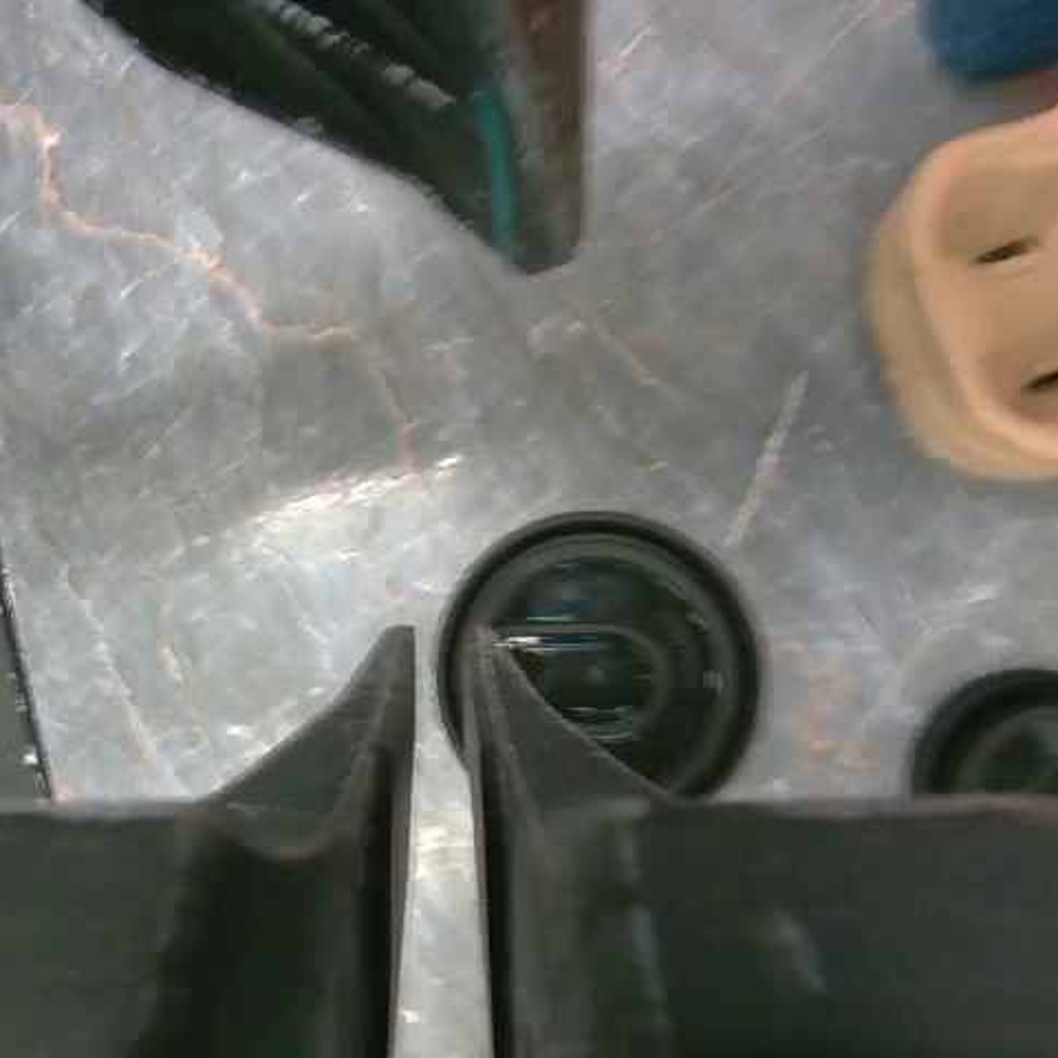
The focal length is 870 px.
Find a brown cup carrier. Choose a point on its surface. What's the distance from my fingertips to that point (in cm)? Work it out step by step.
Where the fingertips would meet: pixel (441, 651), depth ≈ 14.9 cm
Brown cup carrier: pixel (1017, 252), depth ≈ 28.9 cm
Ahead = object depth − fingertip depth = 28.9 − 14.9 = 14.0 cm
Right of the fingertips ≈ 19.3 cm
Down from the fingertips ≈ -11.5 cm
Straight-line distance = √(ahead² + right² + down²) = √(14.0² + 19.3² + (-11.5)²) = 26.5 cm
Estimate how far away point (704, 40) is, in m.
0.337
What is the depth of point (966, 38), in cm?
30.0
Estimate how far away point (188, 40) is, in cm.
12.1
